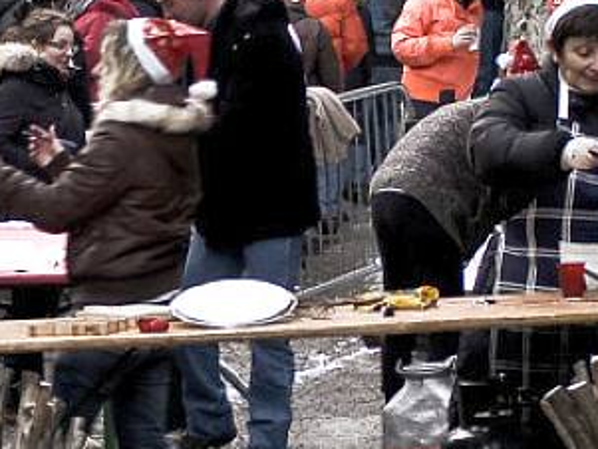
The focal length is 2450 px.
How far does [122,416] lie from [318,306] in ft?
1.97

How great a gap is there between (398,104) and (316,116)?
2.47 m

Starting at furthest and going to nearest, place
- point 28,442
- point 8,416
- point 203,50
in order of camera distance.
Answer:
1. point 8,416
2. point 203,50
3. point 28,442

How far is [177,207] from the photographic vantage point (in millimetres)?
6771

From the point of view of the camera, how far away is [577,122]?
6.57 meters

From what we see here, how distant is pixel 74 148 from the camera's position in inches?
360

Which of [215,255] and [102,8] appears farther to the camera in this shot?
[102,8]

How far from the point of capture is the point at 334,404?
996 cm

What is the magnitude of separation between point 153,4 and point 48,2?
57 centimetres

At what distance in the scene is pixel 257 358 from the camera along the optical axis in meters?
8.23

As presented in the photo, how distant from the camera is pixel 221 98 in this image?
8.02 m

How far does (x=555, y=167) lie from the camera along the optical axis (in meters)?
6.45

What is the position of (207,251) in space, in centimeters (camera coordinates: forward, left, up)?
(804, 30, -9)

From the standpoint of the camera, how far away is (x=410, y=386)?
674cm

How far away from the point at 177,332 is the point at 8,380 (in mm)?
818

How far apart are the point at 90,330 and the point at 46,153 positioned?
30.1 inches

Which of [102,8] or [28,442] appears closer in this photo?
[28,442]

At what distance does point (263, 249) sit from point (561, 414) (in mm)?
2142

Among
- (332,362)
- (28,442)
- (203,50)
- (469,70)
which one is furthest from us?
(469,70)

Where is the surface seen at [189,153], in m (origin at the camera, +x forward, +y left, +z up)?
(6.81, 0.30, 0.20)

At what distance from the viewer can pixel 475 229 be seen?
26.3 ft

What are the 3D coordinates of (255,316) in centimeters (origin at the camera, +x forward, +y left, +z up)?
(621, 11, -23)

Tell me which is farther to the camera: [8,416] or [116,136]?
[8,416]
